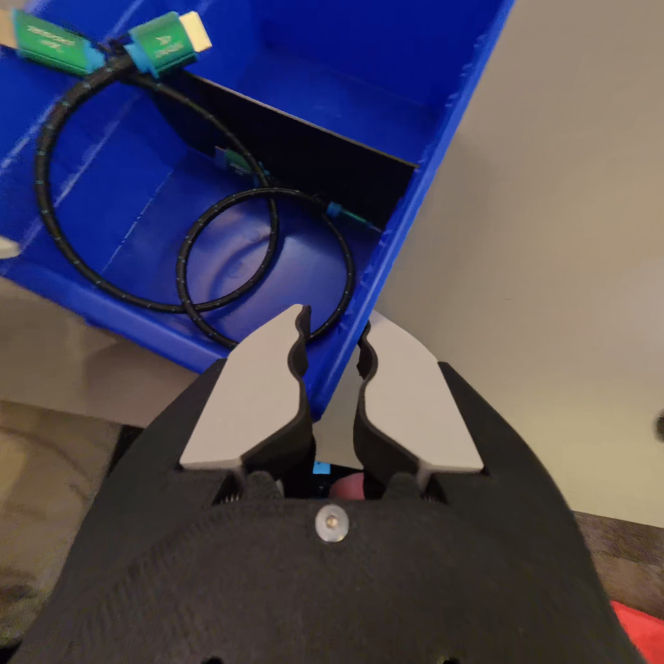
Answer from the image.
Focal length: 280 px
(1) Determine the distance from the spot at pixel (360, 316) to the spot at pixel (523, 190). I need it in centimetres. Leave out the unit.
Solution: 22.1
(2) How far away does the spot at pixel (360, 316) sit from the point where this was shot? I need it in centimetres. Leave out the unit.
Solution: 11.3
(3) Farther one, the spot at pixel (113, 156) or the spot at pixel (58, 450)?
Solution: spot at pixel (58, 450)
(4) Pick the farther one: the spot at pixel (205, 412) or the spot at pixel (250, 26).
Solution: spot at pixel (250, 26)
